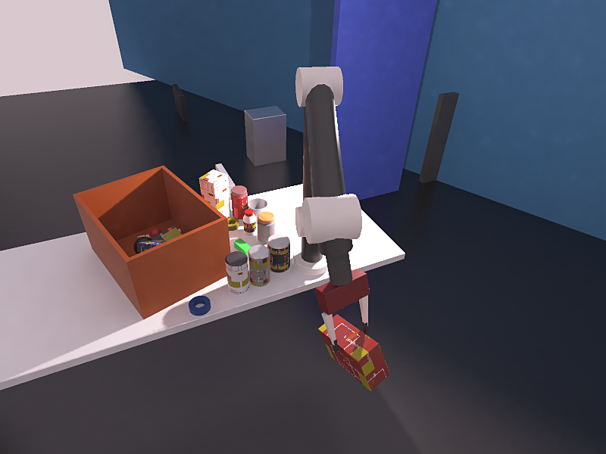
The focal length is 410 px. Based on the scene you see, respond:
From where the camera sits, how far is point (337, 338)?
97.1cm

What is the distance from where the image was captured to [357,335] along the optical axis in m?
0.956

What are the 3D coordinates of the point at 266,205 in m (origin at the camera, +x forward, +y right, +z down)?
(1.545, -0.137, -0.080)

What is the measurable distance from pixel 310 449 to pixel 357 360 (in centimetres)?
102.3

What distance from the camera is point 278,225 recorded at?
5.092 ft

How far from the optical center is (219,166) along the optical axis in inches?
112.10

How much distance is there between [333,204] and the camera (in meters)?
0.828

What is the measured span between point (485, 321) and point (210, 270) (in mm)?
1674

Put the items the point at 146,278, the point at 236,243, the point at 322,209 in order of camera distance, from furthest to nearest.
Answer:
the point at 236,243
the point at 146,278
the point at 322,209

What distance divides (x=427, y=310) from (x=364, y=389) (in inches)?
25.14

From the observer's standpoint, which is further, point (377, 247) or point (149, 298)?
point (377, 247)

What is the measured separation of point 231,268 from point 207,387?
96.7 cm

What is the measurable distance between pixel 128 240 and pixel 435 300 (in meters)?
1.703

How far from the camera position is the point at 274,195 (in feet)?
5.616

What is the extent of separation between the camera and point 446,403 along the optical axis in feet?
6.174

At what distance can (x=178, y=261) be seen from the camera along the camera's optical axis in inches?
45.64

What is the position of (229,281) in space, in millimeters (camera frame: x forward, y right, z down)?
(1240, -219, 162)

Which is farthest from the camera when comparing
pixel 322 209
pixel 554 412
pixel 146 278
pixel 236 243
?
pixel 554 412

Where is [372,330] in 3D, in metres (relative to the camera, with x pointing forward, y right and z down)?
(2.200, 0.368, 0.548)

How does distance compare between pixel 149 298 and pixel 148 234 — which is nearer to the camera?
pixel 149 298

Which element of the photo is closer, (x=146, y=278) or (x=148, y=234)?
(x=146, y=278)

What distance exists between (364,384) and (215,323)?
1403 mm

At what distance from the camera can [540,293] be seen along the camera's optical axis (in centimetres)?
245.5
